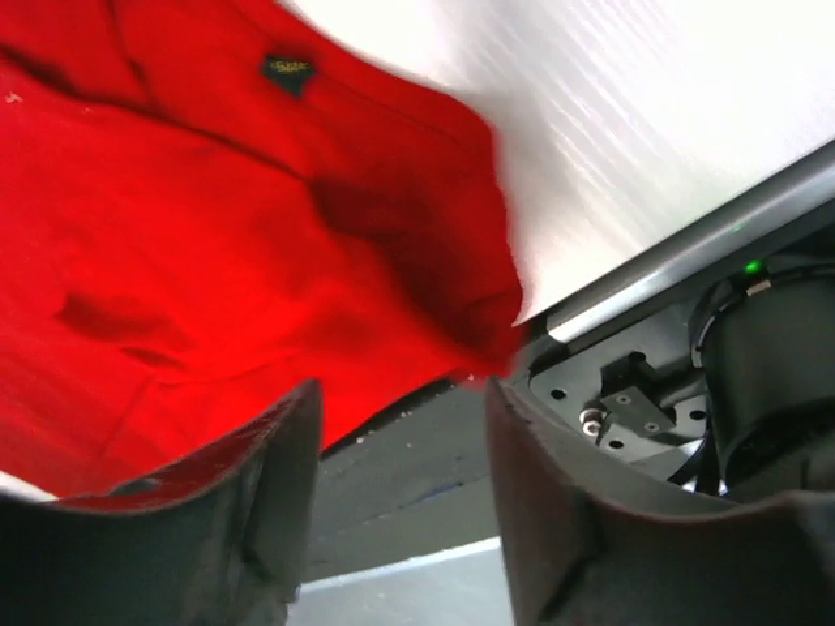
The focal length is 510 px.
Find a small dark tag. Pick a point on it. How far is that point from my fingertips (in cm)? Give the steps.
Where the fingertips would meet: pixel (404, 386), depth ≈ 14.9 cm
Small dark tag: pixel (291, 74), depth ≈ 17.1 cm
Forward = object depth − fingertip depth = 17.1 − 14.9 = 2.2 cm
Right of the fingertips ≈ -3.9 cm
Down from the fingertips ≈ -10.2 cm
Straight-line distance = √(forward² + right² + down²) = √(2.2² + (-3.9)² + (-10.2)²) = 11.1 cm
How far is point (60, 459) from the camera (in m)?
0.469
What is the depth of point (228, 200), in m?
0.212
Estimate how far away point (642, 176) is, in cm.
16.4
